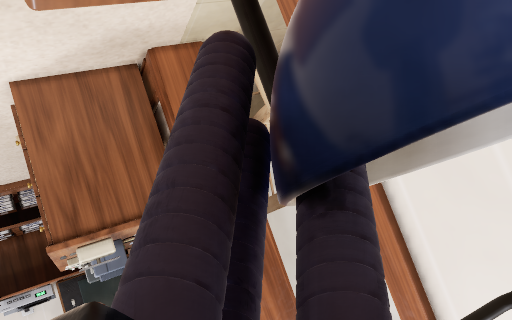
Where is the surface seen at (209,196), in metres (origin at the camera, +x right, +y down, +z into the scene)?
(-0.008, 0.006, 0.075)

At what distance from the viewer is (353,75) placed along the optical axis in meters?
0.068

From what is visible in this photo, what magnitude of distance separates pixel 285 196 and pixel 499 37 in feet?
0.175

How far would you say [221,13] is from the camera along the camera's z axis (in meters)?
1.885

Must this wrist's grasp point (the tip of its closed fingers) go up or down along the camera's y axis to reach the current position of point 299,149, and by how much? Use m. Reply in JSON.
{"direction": "down", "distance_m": 0.022}

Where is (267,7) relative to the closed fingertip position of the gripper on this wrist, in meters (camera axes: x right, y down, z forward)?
(0.049, -0.677, 1.838)

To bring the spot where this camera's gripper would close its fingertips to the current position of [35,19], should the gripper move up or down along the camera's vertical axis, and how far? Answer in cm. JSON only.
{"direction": "up", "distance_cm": 46.2}

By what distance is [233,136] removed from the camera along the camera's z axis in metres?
0.091

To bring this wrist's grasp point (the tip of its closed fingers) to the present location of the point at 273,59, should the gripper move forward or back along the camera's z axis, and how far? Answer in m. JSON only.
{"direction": "forward", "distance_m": 0.211}

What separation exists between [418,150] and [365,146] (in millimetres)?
124

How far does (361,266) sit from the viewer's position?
7.6cm

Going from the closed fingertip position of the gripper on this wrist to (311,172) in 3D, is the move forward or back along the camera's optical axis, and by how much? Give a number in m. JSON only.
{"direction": "back", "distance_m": 0.061}

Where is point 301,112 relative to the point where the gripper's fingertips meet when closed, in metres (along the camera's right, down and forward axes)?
(0.005, 0.015, -0.058)

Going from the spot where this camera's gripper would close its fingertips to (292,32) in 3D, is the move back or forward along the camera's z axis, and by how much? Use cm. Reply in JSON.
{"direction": "back", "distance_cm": 4.7}

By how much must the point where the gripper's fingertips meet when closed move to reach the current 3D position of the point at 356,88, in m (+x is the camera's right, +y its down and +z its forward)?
(0.012, 0.012, -0.072)

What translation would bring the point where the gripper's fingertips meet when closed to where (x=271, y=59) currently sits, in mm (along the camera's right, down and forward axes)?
(9, -58, 210)

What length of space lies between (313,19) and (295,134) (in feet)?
0.072

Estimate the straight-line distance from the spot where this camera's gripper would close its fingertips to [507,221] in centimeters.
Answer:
62.3

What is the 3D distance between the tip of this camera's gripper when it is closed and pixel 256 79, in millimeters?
1962

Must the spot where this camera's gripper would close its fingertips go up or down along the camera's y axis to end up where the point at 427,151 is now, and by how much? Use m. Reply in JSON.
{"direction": "down", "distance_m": 0.020}
